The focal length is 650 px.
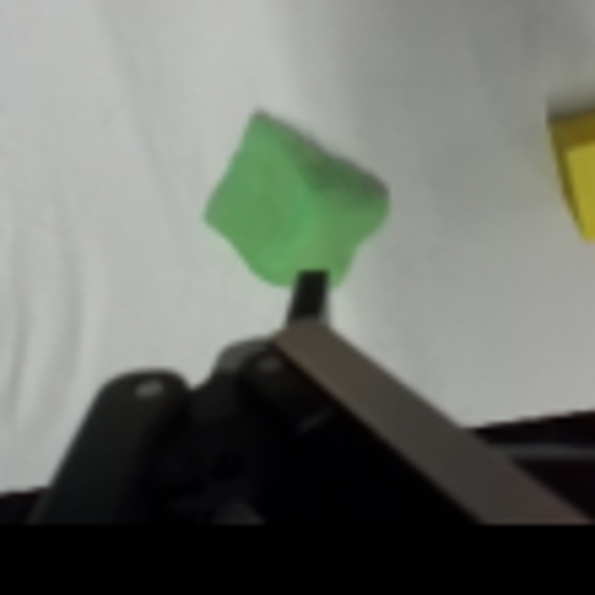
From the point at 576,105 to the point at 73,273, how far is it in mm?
346

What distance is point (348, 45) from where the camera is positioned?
360mm

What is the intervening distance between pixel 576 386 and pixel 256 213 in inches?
10.02

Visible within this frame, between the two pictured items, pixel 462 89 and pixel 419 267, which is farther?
pixel 419 267

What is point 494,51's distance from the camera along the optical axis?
1.137 ft

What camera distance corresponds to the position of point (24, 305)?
0.489 m

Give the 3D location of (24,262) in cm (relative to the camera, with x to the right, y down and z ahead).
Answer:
(-18.3, -2.6, 47.0)

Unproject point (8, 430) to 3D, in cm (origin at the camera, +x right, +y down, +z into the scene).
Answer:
(-21.6, 9.7, 54.9)

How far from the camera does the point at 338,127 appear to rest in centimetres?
38.5

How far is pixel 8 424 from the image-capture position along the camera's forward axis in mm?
546

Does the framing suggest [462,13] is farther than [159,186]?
No

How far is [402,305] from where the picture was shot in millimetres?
442

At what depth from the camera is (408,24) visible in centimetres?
34.8

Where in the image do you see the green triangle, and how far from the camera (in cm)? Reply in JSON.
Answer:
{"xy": [294, 202], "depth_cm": 36.3}

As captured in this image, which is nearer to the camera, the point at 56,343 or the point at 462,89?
the point at 462,89

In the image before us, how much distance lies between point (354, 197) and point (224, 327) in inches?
5.91

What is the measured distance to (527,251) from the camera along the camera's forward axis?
1.336ft

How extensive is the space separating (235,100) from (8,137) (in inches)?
5.86
